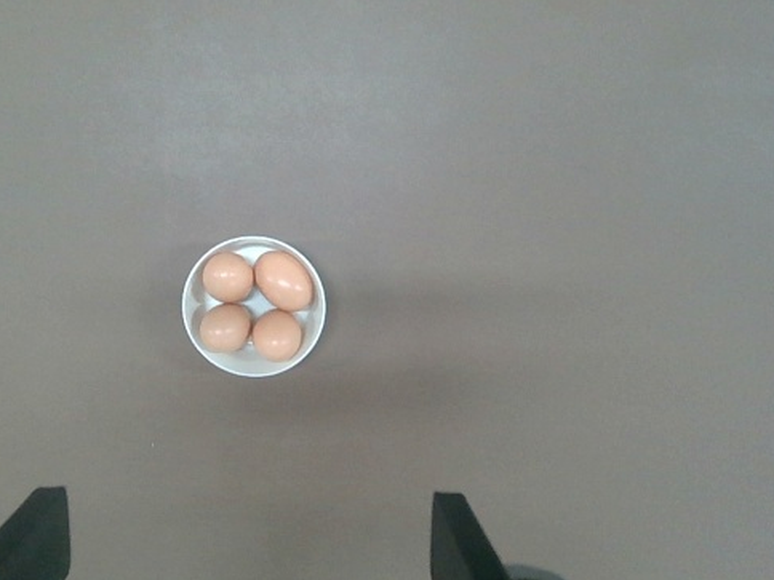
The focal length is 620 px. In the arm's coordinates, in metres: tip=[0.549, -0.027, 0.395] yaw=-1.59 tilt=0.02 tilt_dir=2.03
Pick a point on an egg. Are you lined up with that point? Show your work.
Egg: at (283, 280)
Going straight down, the gripper lands at: (288, 300)
Gap right in the image ~ -0.004 m
Gap up in the image ~ 0.017 m
Image right, in the arm's axes = (cos(yaw), sin(yaw)) = (cos(-1.59), sin(-1.59)) = (-0.019, -1.000)
Image up, in the arm's axes = (-sin(yaw), cos(yaw)) = (1.000, -0.019)
Move = gap right * image right + gap up * image up = -0.004 * (-0.019, -1.000) + 0.017 * (1.000, -0.019) = (0.017, 0.004) m
New position = tip + move = (0.549, -0.027) + (0.017, 0.004) = (0.566, -0.023) m
Distance to move = sqrt(0.017**2 + 0.004**2) = 0.017 m
Lined up (within 0.02 m)? 0.017 < 0.02, so yes
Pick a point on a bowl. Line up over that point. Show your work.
Bowl: at (245, 363)
Going straight down, the gripper lands at: (288, 300)
Gap right in the image ~ -0.038 m
Gap up in the image ~ -0.056 m
Image right, in the arm's axes = (cos(yaw), sin(yaw)) = (cos(-1.59), sin(-1.59)) = (-0.019, -1.000)
Image up, in the arm's axes = (-sin(yaw), cos(yaw)) = (1.000, -0.019)
Move = gap right * image right + gap up * image up = -0.038 * (-0.019, -1.000) + (-0.056) * (1.000, -0.019) = (-0.055, 0.039) m
New position = tip + move = (0.549, -0.027) + (-0.055, 0.039) = (0.494, 0.012) m
Distance to move = sqrt((-0.055)**2 + 0.039**2) = 0.067 m
Lined up before the move (within 0.02 m)? 0.067 >= 0.02, so no
